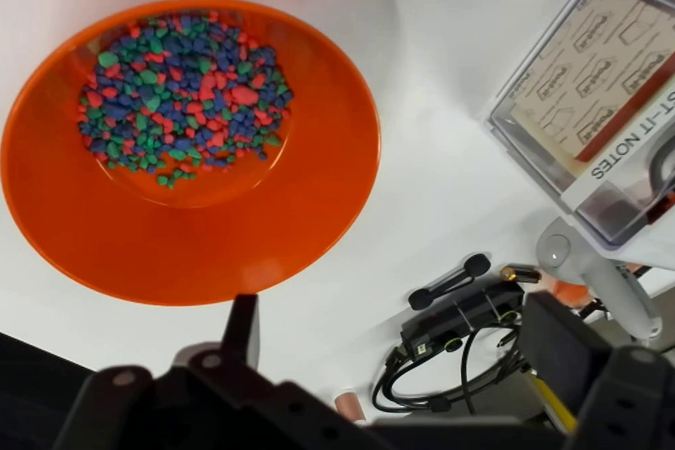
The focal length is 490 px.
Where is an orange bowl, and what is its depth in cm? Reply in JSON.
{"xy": [194, 243], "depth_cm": 30.6}
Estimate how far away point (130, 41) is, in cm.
22.6
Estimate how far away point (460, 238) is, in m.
0.440
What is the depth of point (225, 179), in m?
0.310
